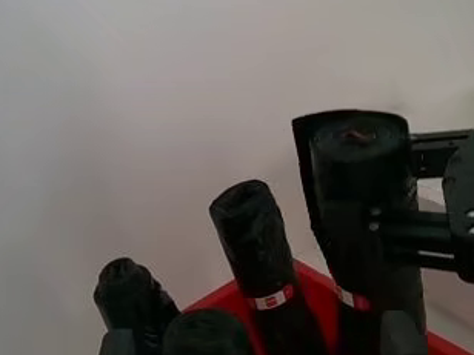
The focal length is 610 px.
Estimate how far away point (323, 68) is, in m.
0.614
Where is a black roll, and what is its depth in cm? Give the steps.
Position in the image: (247, 215)
Opposite edges: (244, 296), (296, 276)
Size in the image = √((296 − 244)² + (296 − 276)²) = 56 px
True size ≈ 3.9 cm
Depth = focal length × true size ÷ size in the image = 610 × 3.9 ÷ 56 = 42.5 cm
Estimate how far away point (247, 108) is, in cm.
57.9
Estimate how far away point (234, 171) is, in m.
0.586
